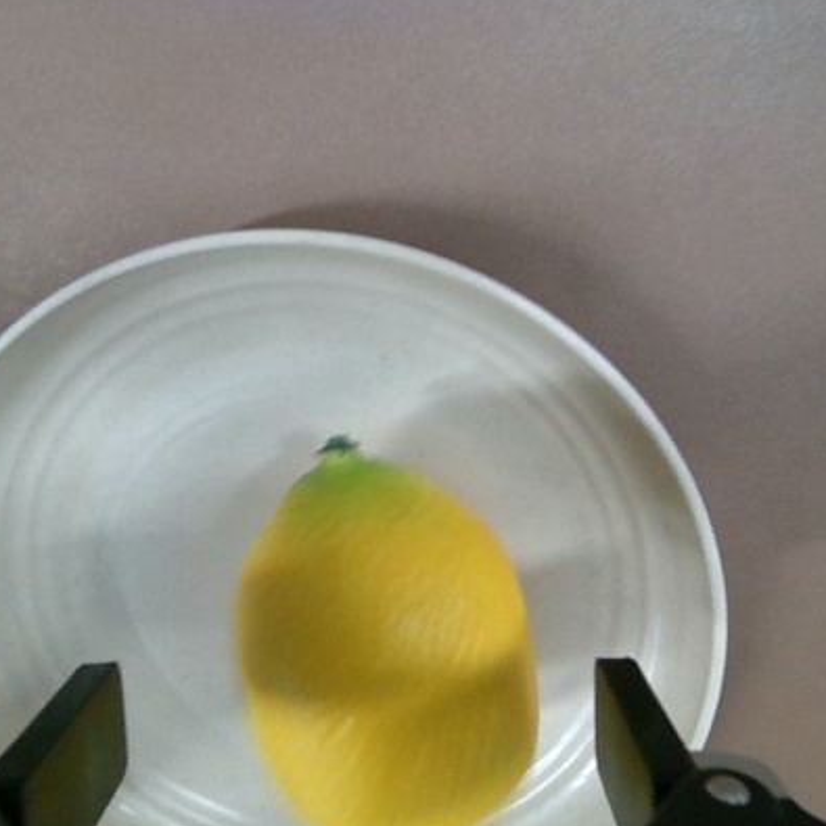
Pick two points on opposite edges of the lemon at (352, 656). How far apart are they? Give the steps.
True size: about 6.1 cm
Edges: (240, 674), (529, 630)
Apparent size = sqrt((529 - 240)^2 + (674 - 630)^2) = 292 px
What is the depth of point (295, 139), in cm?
18.6
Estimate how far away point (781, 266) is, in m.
0.18
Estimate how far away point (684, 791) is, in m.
0.10
